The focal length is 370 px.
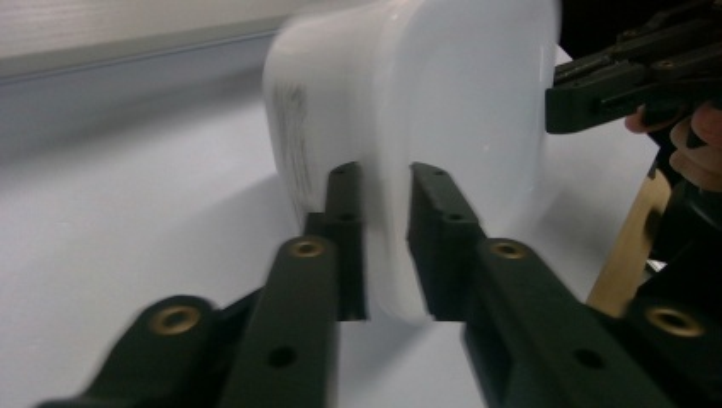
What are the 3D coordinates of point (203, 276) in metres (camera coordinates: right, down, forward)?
(-0.065, 0.030, 0.151)

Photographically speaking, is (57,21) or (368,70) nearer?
(368,70)

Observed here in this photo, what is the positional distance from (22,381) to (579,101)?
232 millimetres

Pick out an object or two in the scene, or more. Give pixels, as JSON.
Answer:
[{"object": "tub", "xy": [426, 109]}]

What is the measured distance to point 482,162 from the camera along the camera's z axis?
18.1cm

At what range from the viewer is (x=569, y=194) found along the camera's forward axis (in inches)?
11.55

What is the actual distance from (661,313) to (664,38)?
0.171 meters

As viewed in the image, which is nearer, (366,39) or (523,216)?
(366,39)

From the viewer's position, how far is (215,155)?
180 millimetres

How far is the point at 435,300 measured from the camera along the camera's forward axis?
0.290 feet

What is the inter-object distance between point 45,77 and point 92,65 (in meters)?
0.019

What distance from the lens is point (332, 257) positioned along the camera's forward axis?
0.073 m

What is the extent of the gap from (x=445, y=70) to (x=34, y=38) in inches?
6.72

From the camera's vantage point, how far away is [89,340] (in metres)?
0.126

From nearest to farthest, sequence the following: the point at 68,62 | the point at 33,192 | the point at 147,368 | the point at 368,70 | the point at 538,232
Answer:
the point at 147,368 → the point at 368,70 → the point at 33,192 → the point at 68,62 → the point at 538,232

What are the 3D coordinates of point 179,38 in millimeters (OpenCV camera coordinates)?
(-94, -86, 191)

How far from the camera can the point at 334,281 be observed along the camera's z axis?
6.7 cm

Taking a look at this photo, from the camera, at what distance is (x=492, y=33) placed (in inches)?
5.89
